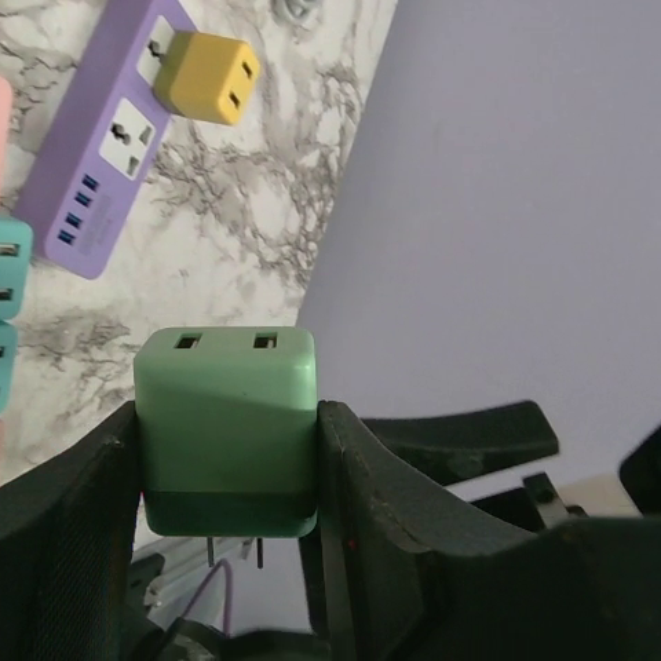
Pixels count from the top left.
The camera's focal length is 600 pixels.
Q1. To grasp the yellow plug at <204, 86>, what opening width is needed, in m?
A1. 0.051

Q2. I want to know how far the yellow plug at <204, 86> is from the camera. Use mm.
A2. 313

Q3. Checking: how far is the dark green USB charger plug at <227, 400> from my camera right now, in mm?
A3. 127

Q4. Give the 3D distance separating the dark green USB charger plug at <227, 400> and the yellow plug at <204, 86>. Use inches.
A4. 9.4

